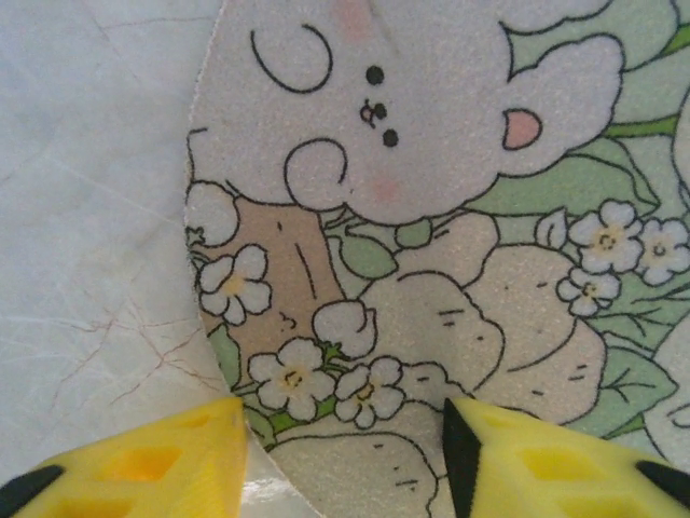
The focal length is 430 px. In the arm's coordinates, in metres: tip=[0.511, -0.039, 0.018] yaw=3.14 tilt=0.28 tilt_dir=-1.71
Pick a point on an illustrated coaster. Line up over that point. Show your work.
Illustrated coaster: pixel (431, 216)
Going straight down, the gripper lands at: (346, 420)
Error right in the image ≈ 0.017 m
Error up in the image ≈ 0.044 m
Image right, in the arm's axes = (cos(yaw), sin(yaw)) = (cos(3.14), sin(3.14)) = (-1.000, 0.002)
Image up, in the arm's axes = (-sin(yaw), cos(yaw)) = (-0.002, -1.000)
Move = error right × image right + error up × image up = 0.017 × (-1.000, 0.002) + 0.044 × (-0.002, -1.000) = (-0.017, -0.044) m
New position = tip + move = (0.511, -0.039) + (-0.017, -0.044) = (0.494, -0.083) m
Length of the move = √((-0.017)² + (-0.044)²) = 0.047 m
Lined up before moving (within 0.02 m)? 0.047 ≥ 0.02, so no
